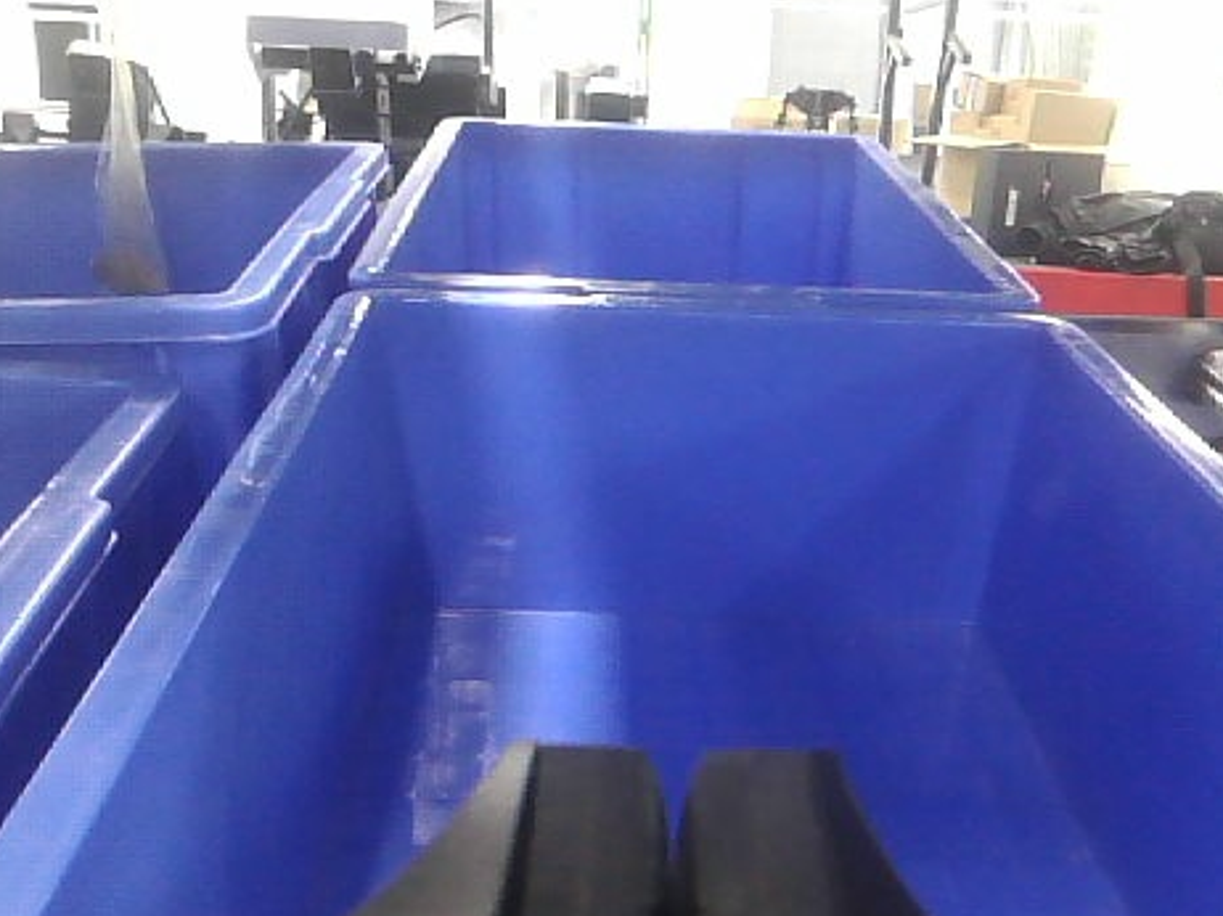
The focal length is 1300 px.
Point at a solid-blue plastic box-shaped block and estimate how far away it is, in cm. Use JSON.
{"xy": [501, 207], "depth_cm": 103.1}
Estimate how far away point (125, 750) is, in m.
0.295
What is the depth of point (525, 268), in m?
1.045
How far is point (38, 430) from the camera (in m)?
0.505
